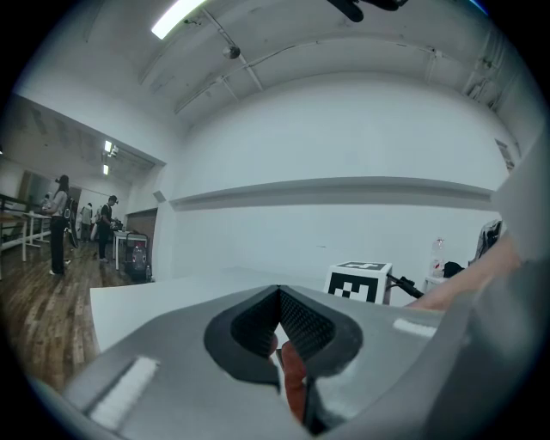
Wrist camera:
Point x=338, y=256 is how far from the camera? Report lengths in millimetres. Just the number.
856

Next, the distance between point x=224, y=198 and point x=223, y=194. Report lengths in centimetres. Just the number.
4.7

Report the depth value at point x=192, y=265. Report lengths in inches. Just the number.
56.4

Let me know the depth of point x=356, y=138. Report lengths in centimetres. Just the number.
79.7

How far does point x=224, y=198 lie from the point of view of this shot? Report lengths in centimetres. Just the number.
136.4

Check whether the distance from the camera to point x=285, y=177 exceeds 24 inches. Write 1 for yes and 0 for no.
1

